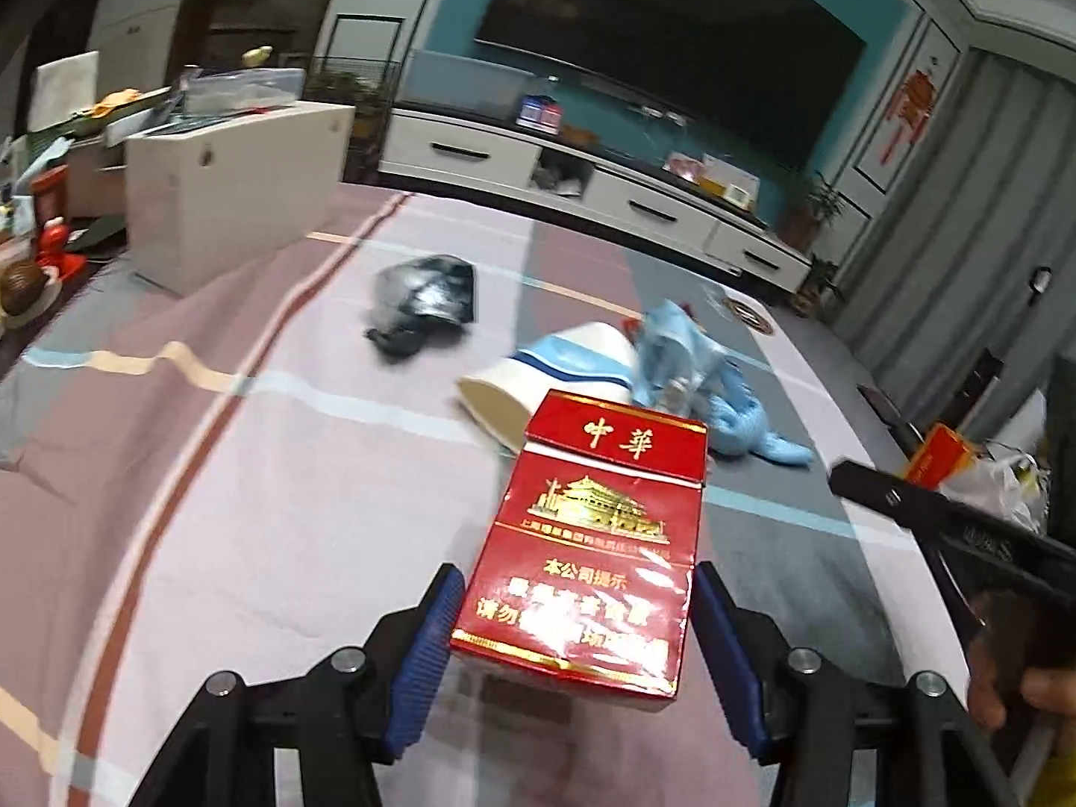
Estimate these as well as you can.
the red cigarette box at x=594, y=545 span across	2.1 inches
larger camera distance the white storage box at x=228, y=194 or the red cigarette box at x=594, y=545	the white storage box
